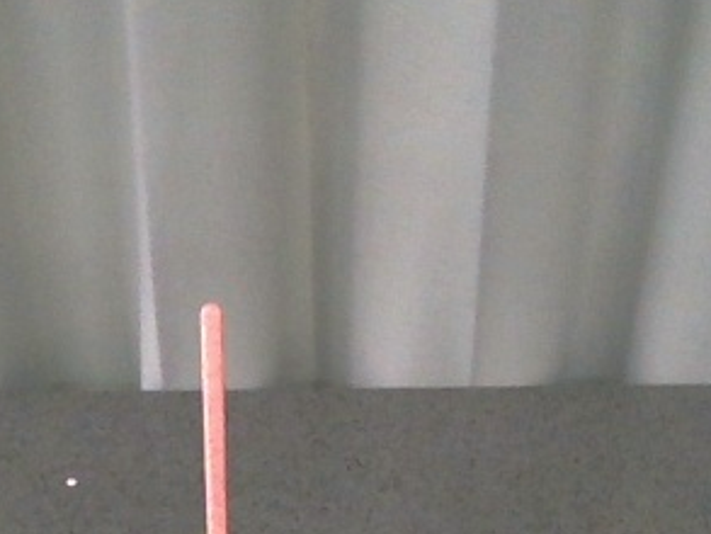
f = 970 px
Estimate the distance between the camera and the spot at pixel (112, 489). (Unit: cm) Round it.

roughly 55 cm

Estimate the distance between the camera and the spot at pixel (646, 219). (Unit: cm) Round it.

roughly 64 cm

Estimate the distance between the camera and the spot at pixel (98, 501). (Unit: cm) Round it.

roughly 54 cm

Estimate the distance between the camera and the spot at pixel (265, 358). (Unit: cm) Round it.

roughly 66 cm

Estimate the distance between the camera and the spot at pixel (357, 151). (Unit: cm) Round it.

roughly 60 cm

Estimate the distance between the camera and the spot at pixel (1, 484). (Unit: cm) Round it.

roughly 55 cm

